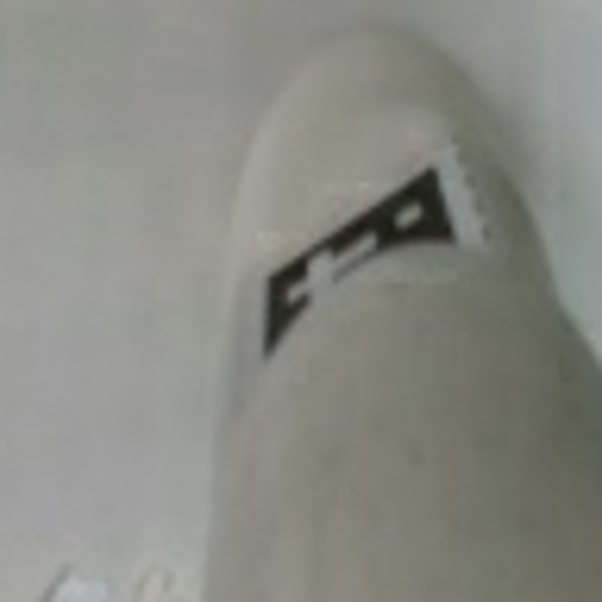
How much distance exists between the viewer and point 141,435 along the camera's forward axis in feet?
0.481

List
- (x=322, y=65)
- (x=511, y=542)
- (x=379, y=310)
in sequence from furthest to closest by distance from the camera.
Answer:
(x=322, y=65)
(x=379, y=310)
(x=511, y=542)

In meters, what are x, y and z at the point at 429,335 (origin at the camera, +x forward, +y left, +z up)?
(0.076, -0.010, -0.001)

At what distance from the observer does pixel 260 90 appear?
138 mm

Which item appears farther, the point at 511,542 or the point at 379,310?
the point at 379,310

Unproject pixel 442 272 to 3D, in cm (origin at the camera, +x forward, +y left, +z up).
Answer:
(8.3, -1.2, 0.1)

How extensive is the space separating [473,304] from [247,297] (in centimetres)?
4.1

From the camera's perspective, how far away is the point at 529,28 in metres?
0.137

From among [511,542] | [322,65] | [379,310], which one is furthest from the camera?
[322,65]

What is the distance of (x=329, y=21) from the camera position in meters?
0.136

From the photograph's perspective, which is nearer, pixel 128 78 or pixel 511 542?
pixel 511 542

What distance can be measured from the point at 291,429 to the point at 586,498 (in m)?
0.024

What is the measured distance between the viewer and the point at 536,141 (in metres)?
0.140

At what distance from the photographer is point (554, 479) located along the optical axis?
63 mm

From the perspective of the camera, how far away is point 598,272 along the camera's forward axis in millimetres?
144

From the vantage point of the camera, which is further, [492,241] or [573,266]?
[573,266]

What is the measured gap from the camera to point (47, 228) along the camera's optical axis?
0.460 feet

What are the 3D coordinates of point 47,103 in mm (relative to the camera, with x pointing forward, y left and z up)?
(137, 34, 15)

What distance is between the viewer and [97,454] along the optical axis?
0.482 ft

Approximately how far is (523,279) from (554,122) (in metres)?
0.058

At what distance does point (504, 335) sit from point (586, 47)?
0.228ft

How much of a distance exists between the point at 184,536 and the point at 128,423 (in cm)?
1.3

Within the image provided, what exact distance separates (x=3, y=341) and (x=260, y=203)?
0.040 metres
